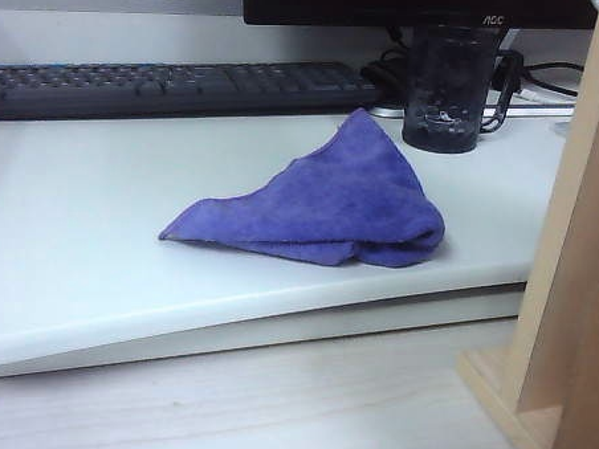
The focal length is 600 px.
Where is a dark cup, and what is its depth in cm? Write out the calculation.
Location: (440, 86)
Endpoints: (440, 153), (455, 31)
Apparent size = √((455 - 440)² + (153 - 31)²) = 123 px
True size ≈ 10.3 cm
Distance from the camera = focal length · true size / apparent size = 600 · 10.3 / 123 = 50.2 cm
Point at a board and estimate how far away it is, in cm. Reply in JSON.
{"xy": [587, 219], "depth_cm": 27.4}
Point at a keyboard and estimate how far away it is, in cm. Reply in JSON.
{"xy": [137, 86], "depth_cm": 59.0}
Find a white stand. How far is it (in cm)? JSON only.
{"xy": [97, 256], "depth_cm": 36.5}
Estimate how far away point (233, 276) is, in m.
0.352
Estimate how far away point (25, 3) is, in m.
0.642
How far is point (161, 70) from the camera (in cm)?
64.6
